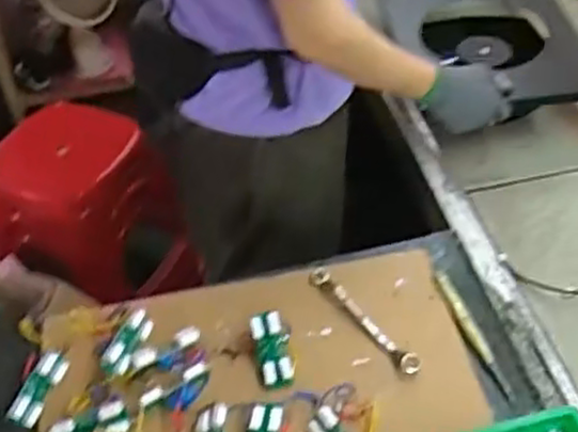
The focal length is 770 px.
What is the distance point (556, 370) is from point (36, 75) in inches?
64.70

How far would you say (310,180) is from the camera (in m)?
1.231

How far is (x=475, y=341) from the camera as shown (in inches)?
35.49

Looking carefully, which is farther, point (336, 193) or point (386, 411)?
point (336, 193)

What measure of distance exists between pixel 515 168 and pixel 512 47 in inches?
8.56

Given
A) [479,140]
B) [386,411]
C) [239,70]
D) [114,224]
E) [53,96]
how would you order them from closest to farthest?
[386,411], [239,70], [479,140], [114,224], [53,96]

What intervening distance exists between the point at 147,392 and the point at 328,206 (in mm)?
536

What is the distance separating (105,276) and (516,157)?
0.938m

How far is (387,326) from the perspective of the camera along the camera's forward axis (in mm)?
929

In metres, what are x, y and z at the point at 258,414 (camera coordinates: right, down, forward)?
(-0.033, 0.213, 0.828)

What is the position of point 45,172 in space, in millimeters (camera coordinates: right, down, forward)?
(-524, -94, 1672)

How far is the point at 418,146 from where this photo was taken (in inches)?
46.78

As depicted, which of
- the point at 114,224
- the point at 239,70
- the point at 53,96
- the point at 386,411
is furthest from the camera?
the point at 53,96

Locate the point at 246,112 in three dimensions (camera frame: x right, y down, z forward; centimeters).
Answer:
(-6.0, -14.6, 108.8)

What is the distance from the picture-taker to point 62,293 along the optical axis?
137.8 cm

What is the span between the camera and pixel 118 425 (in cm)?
84.1

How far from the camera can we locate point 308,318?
37.33 inches

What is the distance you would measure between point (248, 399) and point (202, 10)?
503mm

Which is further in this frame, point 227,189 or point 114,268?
point 114,268

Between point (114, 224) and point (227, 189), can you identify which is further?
point (114, 224)

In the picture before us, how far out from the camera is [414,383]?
87.0 centimetres

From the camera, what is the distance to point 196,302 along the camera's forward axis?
98.9 cm

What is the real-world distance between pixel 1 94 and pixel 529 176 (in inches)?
59.52
